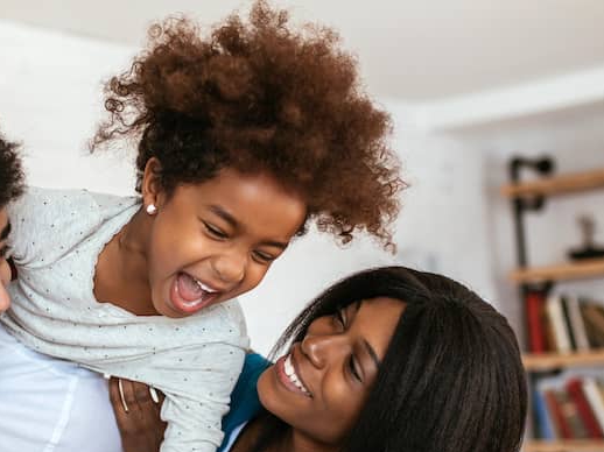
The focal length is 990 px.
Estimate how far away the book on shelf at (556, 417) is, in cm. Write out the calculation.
Opposite edges: (547, 389), (565, 439)
Actual size ≈ 25.4 cm
Apparent size = √((565 - 547)² + (439 - 389)²) = 53 px
Distance = focal length · actual size / apparent size = 990 · 25.4 / 53 = 474.5 cm
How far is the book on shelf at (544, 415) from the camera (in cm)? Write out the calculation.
Opposite edges: (538, 390), (546, 440)
Actual size ≈ 24.4 cm
Apparent size = √((546 - 538)² + (440 - 390)²) = 51 px
Distance = focal length · actual size / apparent size = 990 · 24.4 / 51 = 473.6 cm
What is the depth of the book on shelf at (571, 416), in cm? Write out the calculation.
Opposite edges: (559, 388), (577, 439)
Actual size ≈ 25.5 cm
Apparent size = √((577 - 559)² + (439 - 388)²) = 54 px
Distance = focal length · actual size / apparent size = 990 · 25.5 / 54 = 467.5 cm
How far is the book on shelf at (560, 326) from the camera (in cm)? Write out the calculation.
Opposite edges: (551, 293), (563, 353)
Actual size ≈ 29.3 cm
Apparent size = √((563 - 551)² + (353 - 293)²) = 61 px
Distance = focal length · actual size / apparent size = 990 · 29.3 / 61 = 475.5 cm
